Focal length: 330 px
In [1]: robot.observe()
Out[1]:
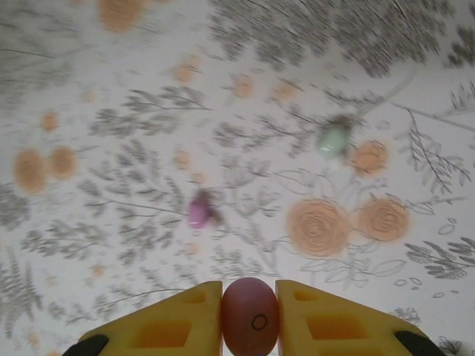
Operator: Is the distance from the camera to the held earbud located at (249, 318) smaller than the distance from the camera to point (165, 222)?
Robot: yes
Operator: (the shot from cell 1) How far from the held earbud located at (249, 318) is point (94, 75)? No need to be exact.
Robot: 10 inches
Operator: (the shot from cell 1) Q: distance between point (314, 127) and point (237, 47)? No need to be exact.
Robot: 3 inches
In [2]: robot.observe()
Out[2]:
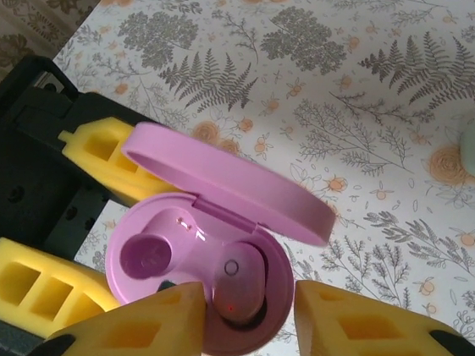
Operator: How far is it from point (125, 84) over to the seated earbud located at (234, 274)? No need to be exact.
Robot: 19 inches
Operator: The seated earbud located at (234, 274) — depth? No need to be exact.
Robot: 4 inches
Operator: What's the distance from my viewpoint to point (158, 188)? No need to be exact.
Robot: 5 inches
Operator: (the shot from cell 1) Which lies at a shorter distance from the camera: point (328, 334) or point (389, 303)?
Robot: point (328, 334)
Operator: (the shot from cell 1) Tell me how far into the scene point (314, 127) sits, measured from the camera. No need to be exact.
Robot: 8 inches
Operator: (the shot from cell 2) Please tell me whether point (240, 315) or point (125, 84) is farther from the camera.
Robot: point (125, 84)
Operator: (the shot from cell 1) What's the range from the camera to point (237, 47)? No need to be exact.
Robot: 9 inches
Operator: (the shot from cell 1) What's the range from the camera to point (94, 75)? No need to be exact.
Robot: 10 inches
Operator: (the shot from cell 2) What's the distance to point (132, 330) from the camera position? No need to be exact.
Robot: 3 inches
